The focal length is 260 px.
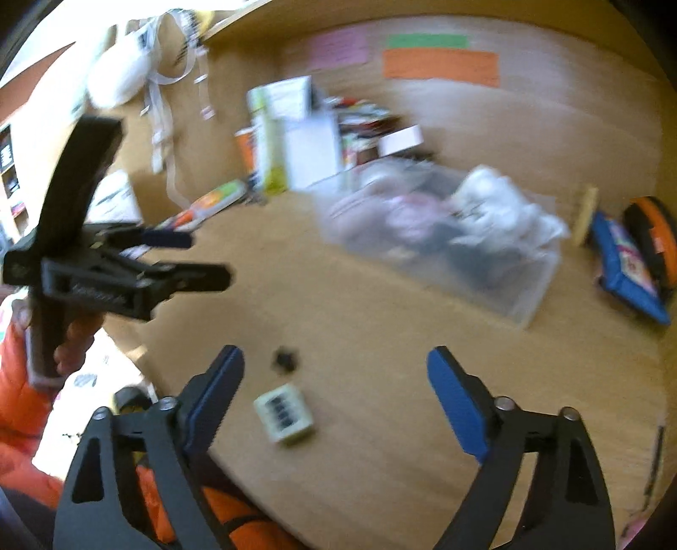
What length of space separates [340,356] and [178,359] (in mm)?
143

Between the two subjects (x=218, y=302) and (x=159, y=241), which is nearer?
(x=159, y=241)

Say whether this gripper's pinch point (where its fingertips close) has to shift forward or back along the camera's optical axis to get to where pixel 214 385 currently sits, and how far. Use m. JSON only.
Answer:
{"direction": "back", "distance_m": 0.052}

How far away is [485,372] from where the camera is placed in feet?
0.53

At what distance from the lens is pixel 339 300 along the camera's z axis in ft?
0.79

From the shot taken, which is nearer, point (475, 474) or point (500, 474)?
point (500, 474)

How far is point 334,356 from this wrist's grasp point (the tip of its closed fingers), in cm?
6.6

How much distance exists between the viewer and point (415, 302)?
8.96 inches

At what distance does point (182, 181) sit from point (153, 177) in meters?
0.06

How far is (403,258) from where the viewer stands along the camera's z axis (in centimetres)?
25.1

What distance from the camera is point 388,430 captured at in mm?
142

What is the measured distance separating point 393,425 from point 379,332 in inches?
3.11

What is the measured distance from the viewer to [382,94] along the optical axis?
393mm

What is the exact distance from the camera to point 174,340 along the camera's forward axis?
0.21m

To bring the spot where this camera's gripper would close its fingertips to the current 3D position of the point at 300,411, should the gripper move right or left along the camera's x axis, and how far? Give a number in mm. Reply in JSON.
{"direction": "left", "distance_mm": 21}

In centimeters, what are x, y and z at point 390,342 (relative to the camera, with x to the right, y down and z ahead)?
(4.3, 4.7, 19.6)

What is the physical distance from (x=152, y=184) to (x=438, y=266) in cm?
47.6

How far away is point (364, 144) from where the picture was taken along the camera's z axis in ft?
1.23

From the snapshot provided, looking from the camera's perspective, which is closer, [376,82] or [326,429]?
[326,429]

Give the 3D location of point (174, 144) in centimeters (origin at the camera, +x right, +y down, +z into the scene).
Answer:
(-29.4, -25.3, 36.8)

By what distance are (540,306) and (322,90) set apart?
0.56m

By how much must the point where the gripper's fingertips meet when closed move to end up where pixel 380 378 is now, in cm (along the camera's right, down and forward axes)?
(3.1, 3.1, 4.4)

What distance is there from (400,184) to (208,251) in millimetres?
272

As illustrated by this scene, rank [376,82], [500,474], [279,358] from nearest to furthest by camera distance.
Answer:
[500,474] → [279,358] → [376,82]

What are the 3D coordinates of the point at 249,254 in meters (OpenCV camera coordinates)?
(-0.108, -0.034, 0.318)

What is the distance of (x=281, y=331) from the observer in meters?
0.21

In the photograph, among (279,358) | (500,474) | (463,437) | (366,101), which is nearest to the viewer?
(500,474)
